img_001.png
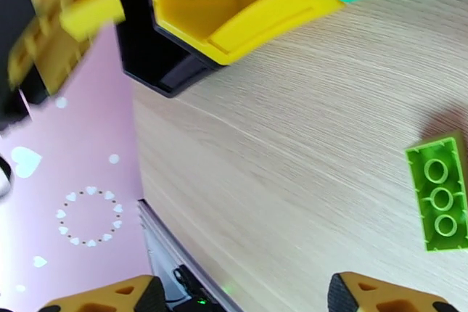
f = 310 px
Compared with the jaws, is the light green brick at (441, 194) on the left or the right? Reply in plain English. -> Hmm, right.
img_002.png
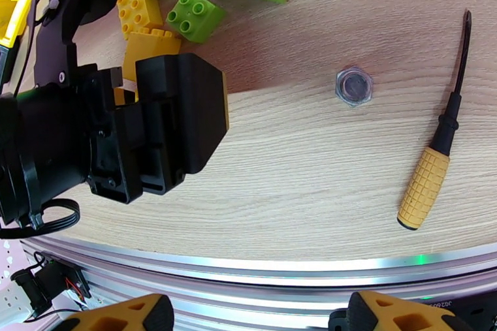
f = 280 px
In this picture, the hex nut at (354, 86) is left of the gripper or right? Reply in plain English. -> Right, that's it.
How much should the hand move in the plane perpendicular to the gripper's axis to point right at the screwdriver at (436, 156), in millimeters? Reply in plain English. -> I'd say 108 millimeters right and 29 millimeters up.
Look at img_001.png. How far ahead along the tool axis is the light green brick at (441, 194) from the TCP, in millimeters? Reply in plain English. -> Roughly 50 millimeters.
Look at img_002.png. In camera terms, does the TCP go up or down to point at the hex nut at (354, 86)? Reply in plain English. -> Up from the camera's view.
